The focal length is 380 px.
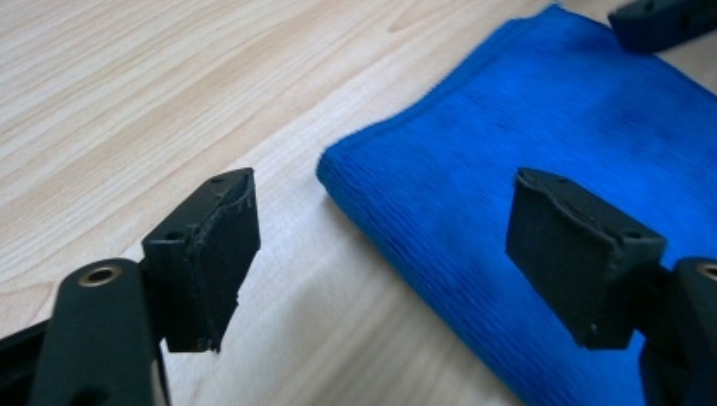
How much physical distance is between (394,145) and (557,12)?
0.115 meters

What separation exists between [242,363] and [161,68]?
137 mm

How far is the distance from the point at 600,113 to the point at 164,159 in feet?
0.598

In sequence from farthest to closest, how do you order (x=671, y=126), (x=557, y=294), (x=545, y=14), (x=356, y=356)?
(x=545, y=14) → (x=671, y=126) → (x=356, y=356) → (x=557, y=294)

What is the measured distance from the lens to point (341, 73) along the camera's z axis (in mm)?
170

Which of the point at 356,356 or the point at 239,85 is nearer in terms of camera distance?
the point at 356,356

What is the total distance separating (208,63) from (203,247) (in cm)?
13.2

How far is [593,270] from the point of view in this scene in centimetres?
7.0

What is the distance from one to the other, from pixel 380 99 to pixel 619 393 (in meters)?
0.130

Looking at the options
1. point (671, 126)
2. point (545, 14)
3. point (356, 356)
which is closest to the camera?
point (356, 356)

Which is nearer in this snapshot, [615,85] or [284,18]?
[615,85]

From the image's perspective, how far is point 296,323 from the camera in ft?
0.403

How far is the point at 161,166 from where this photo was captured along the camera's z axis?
0.492 ft

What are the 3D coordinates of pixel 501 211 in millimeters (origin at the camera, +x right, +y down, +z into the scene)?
(50, 3, 129)

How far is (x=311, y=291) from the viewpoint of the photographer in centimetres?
12.8

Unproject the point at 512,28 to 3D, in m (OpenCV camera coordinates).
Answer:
(0.074, -0.083, 0.178)

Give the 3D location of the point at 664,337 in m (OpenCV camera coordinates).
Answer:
(0.052, 0.023, 0.063)

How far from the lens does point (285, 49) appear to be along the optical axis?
0.177m

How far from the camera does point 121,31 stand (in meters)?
0.184

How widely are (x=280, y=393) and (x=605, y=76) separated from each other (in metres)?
0.183

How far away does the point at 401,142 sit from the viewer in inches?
5.60

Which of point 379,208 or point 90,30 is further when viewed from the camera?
point 90,30

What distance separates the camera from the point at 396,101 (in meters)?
0.163
